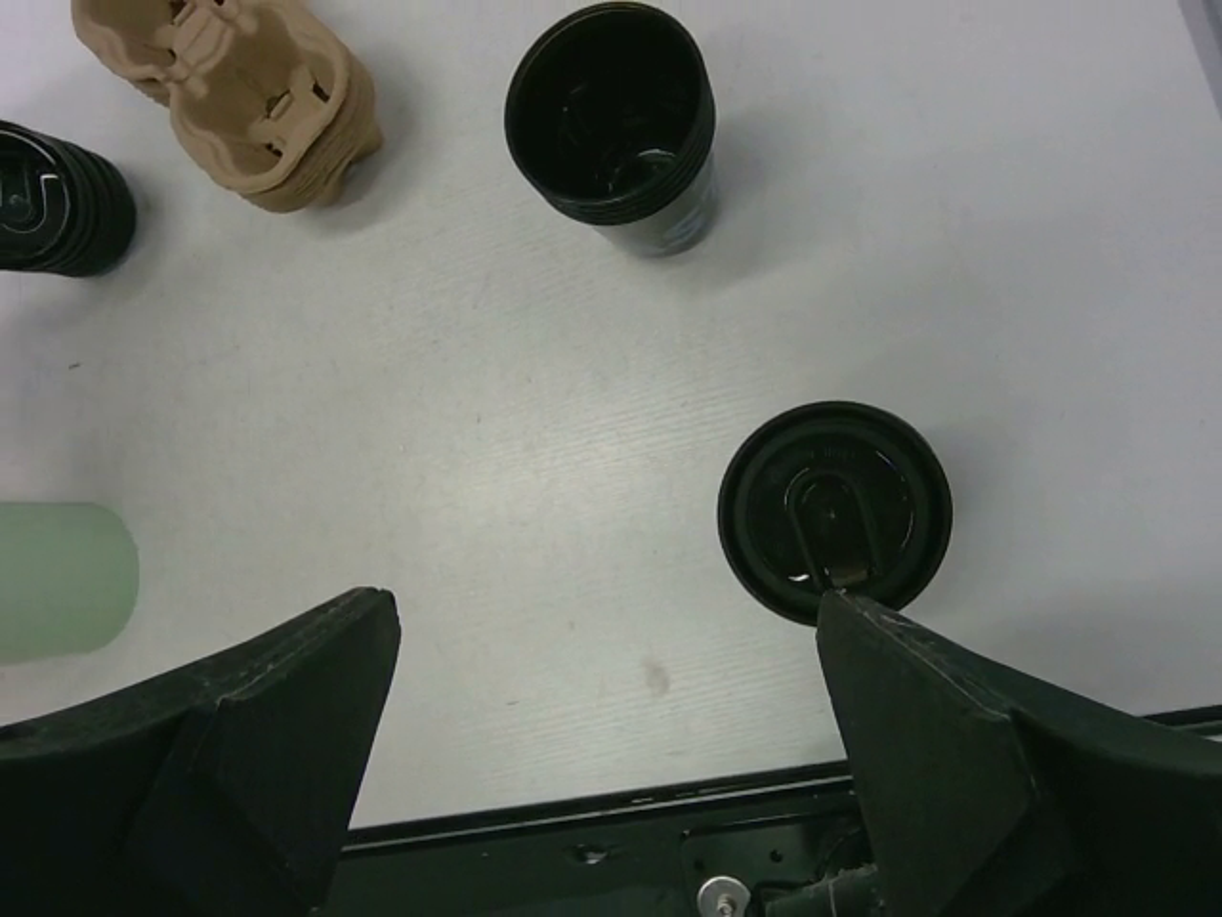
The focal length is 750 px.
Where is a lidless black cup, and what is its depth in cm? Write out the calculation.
Location: (608, 106)
Edges: (506, 131), (714, 127)
Size in the image = √((714 − 506)² + (131 − 127)²) = 208 px
Real size ≈ 8.9 cm
Distance = focal length × real size / size in the image = 750 × 8.9 / 208 = 32.1 cm
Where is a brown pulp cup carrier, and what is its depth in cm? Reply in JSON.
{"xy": [270, 96], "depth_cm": 46.4}
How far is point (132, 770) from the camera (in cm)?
6.2
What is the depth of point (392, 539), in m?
0.462
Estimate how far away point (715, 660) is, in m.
0.404
